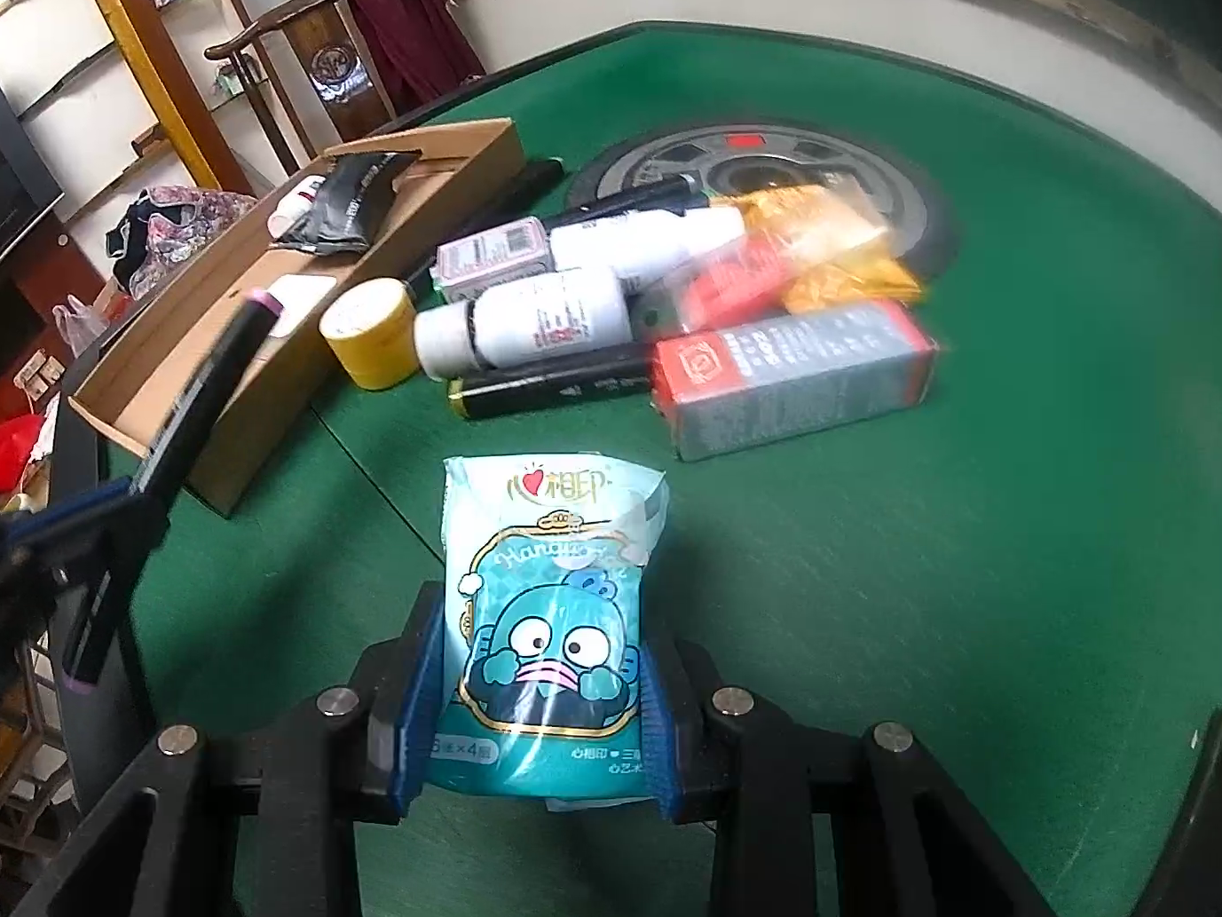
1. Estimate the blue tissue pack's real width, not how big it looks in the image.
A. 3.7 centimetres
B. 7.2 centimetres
A
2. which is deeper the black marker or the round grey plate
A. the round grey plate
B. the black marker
A
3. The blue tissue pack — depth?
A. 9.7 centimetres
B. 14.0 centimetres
A
